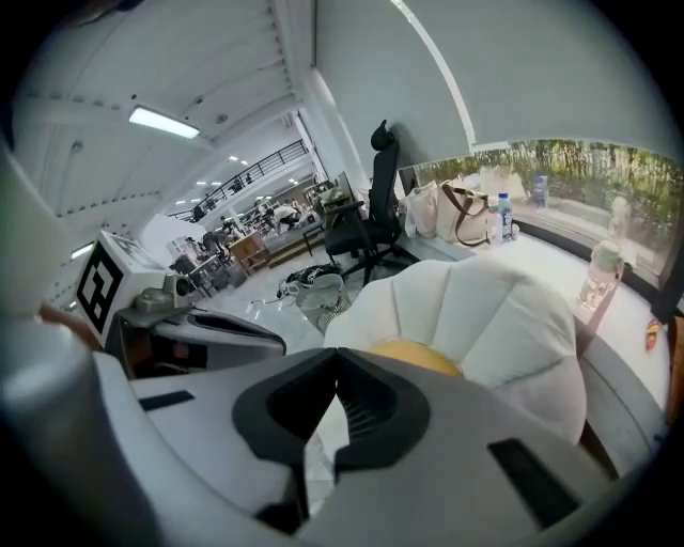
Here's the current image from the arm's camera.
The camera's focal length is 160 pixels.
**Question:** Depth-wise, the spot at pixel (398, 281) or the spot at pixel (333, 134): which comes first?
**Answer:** The spot at pixel (398, 281).

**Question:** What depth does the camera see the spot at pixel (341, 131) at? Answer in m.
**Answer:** 1.819 metres.

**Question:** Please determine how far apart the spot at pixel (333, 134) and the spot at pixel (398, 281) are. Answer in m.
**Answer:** 2.260 metres.

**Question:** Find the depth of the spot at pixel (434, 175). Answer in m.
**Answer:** 1.081 metres.

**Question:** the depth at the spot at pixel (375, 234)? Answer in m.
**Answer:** 1.112 metres.

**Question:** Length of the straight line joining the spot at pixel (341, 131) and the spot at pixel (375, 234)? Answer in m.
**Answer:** 1.811 metres.

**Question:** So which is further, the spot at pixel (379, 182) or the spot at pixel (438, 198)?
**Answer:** The spot at pixel (379, 182).

